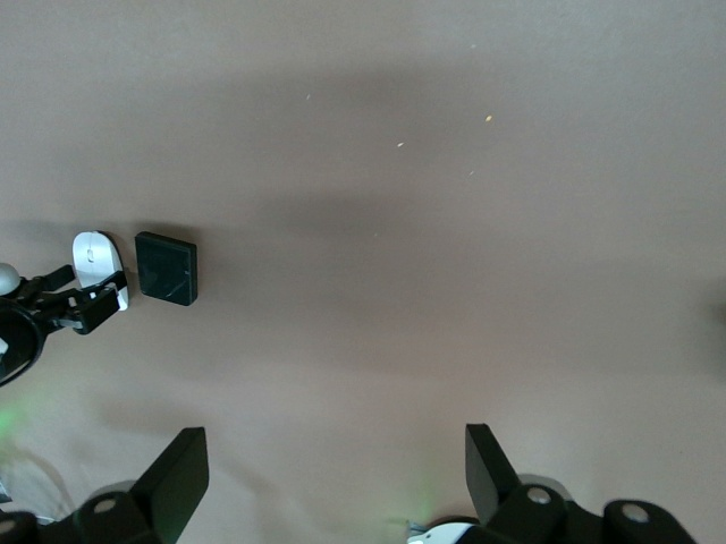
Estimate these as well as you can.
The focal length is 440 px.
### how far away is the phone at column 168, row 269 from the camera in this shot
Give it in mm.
~519 mm

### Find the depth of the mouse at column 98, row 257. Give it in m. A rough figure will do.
~0.53 m

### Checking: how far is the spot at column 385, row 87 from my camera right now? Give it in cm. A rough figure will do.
~40 cm

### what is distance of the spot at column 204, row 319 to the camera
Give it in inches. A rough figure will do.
~23 in

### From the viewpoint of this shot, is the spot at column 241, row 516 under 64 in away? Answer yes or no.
yes

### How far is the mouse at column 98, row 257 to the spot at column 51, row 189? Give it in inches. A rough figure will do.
~4 in

